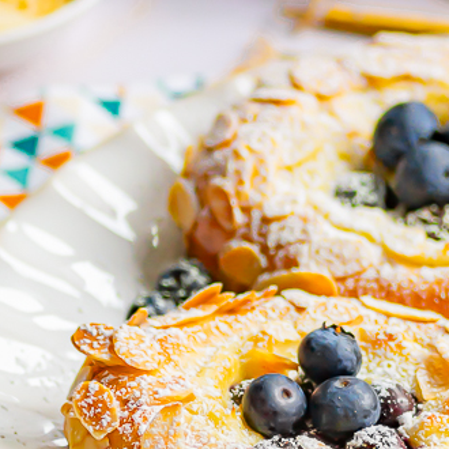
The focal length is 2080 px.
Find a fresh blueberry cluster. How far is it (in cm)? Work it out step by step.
Pixel: (328, 397)
Endpoints: (241, 384), (410, 412)
Size in pixels = √((410 − 241)² + (412 − 384)²) = 171 px
True size ≈ 3.3 cm
Depth = focal length × true size ÷ size in pixels = 2080 × 3.3 ÷ 171 = 40.1 cm
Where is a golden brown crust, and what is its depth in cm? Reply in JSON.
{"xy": [388, 257], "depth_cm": 45.3}
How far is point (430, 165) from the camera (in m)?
0.460
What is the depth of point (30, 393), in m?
0.436
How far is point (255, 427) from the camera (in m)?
0.408
